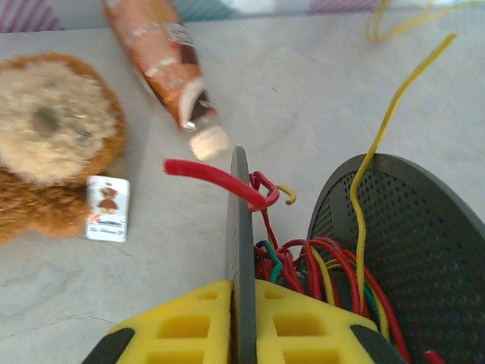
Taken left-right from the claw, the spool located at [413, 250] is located seven centimetres right.
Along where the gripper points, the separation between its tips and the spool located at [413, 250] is three centimetres.
